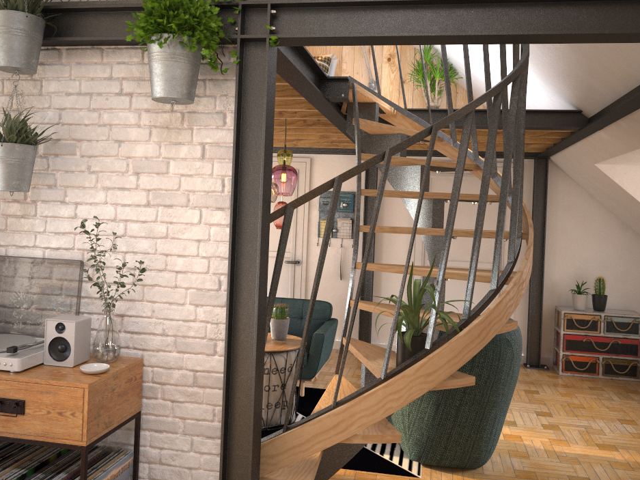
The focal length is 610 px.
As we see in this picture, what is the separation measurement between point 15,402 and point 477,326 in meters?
1.98

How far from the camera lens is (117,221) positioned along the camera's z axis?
108 inches

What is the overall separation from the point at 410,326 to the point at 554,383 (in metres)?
3.90

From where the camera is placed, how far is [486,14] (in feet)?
7.74

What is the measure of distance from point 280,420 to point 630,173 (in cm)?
383

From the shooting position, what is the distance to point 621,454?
437 cm

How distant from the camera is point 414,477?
3.86m

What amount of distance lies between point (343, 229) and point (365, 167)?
457 centimetres

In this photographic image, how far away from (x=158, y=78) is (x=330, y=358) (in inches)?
195

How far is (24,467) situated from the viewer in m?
2.49

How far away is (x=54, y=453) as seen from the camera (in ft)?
8.68

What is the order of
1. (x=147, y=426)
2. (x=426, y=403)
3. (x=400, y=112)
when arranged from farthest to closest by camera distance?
1. (x=400, y=112)
2. (x=426, y=403)
3. (x=147, y=426)

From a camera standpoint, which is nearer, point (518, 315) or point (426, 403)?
point (426, 403)

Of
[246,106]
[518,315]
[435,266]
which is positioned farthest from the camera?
[518,315]

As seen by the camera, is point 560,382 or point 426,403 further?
point 560,382

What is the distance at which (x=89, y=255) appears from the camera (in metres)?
2.76

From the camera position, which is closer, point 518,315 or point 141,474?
point 141,474

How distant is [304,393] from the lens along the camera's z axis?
5.44 m

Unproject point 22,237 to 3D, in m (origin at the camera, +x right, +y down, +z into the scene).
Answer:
(-1.38, -0.01, 2.83)

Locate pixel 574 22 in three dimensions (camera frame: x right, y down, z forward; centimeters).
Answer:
(99, -84, 230)

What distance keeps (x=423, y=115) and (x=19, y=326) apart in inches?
130

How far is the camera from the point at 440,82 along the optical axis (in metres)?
6.51

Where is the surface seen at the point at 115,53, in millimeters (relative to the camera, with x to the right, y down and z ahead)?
(-925, -842, 2707)
